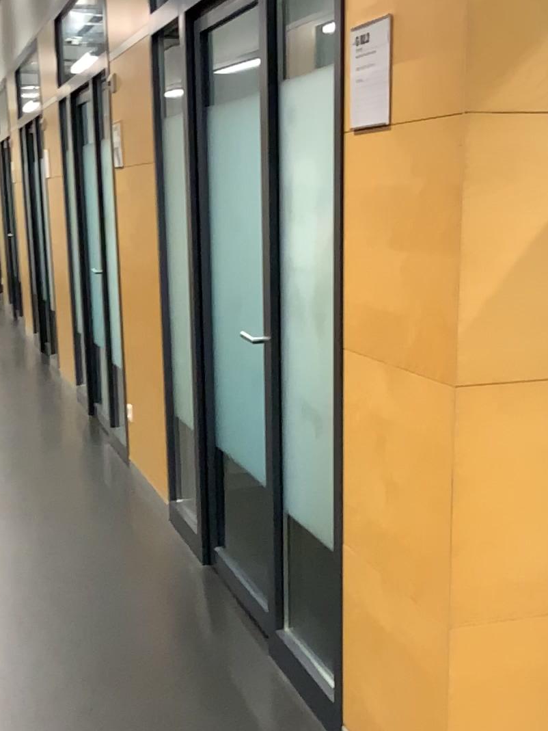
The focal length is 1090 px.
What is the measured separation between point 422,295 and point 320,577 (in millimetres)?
1168

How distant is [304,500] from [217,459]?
105cm

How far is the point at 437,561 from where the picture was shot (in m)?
2.15

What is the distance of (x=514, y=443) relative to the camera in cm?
214

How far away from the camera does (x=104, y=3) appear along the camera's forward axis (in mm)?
5048

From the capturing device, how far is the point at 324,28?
9.65 ft

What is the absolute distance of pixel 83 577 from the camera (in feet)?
13.6

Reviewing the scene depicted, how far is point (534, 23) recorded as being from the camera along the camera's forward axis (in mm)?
2018

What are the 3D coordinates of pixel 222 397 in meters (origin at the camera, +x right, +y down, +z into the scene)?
(-0.19, 0.12, 4.02)

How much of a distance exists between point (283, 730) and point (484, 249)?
60.5 inches

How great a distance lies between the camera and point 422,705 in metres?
2.20

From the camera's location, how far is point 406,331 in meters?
2.20

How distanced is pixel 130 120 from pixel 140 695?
8.96ft

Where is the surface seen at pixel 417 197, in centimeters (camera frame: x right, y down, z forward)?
(27, -32, 209)

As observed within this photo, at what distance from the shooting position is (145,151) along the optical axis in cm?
479

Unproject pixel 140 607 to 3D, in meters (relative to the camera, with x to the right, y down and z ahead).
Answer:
(-0.48, 0.87, 3.83)
